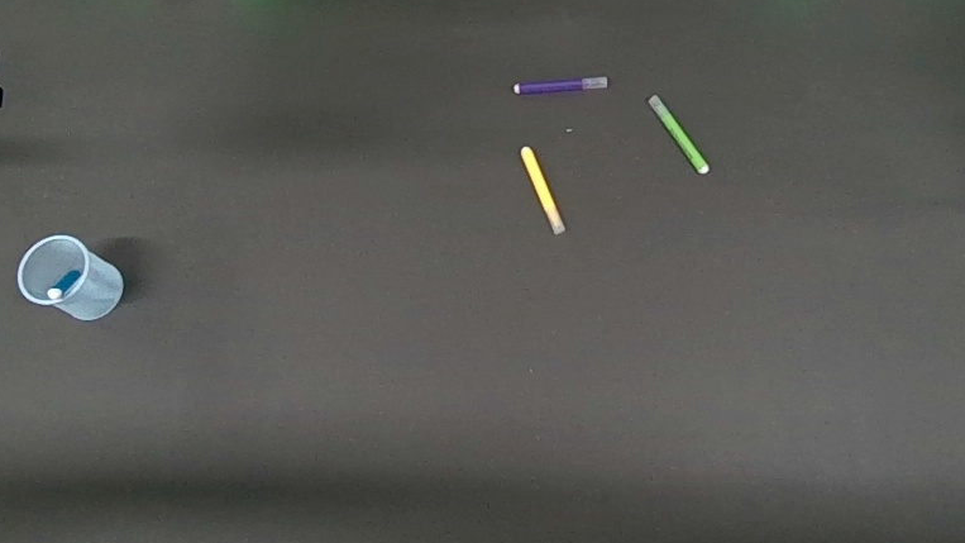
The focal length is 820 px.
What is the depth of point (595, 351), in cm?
104.7
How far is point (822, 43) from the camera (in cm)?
118.1
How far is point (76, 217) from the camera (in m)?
1.141
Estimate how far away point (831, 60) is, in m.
1.172
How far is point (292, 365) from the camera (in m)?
1.055
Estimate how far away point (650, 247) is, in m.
1.090
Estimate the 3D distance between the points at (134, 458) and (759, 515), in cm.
75.9
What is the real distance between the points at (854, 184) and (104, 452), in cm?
102.5
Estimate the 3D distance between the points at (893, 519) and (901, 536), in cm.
1.9
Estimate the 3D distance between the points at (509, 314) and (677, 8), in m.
0.522
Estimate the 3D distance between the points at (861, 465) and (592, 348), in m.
0.345
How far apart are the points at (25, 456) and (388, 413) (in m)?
0.452
